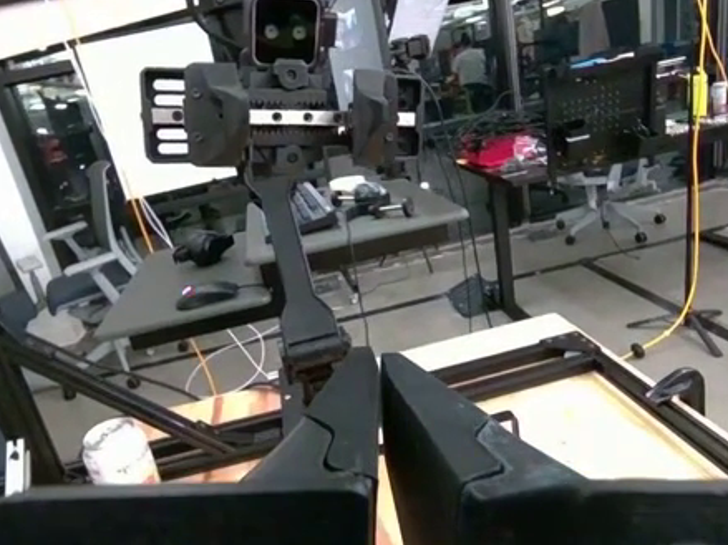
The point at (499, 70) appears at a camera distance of 3587 millimetres.
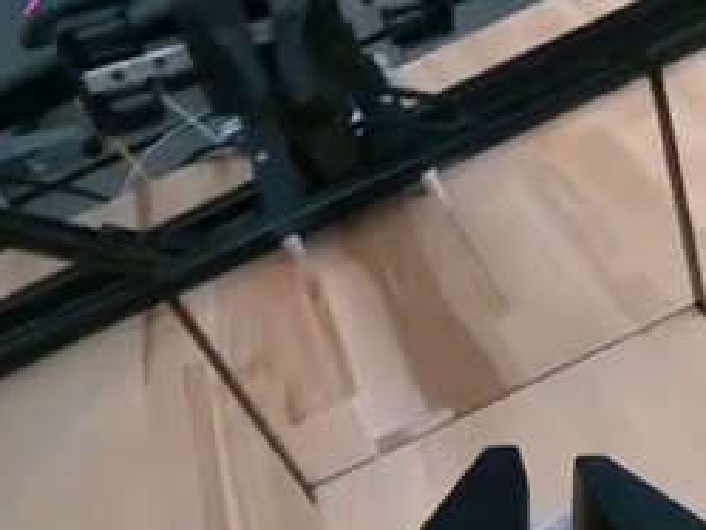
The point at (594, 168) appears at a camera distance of 602 millimetres.
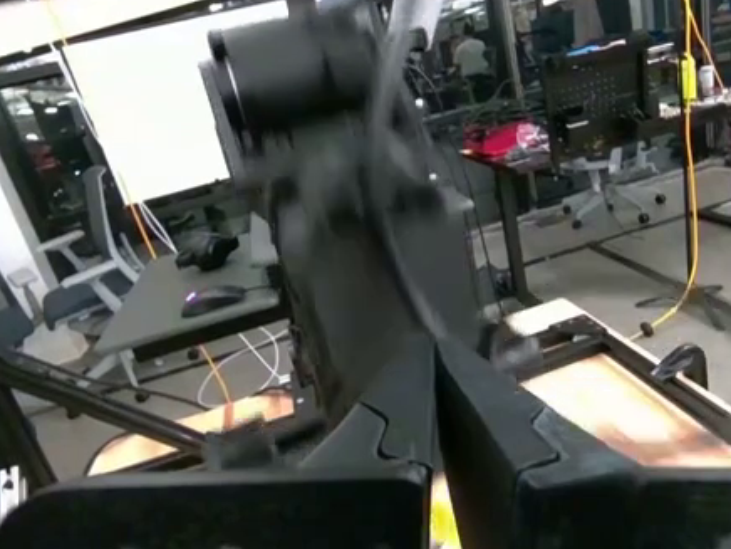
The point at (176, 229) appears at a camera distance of 3345 millimetres.
